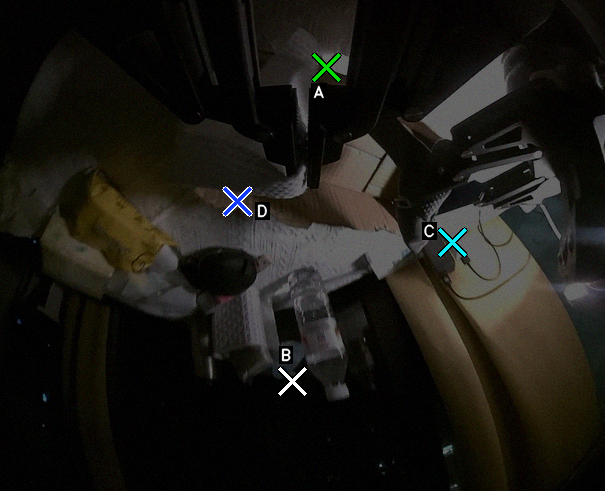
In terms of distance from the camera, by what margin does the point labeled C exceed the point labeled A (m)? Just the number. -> 0.161
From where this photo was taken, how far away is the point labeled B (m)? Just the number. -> 0.405
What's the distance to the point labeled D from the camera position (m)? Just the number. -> 0.197
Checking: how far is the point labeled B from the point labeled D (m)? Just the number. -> 0.376
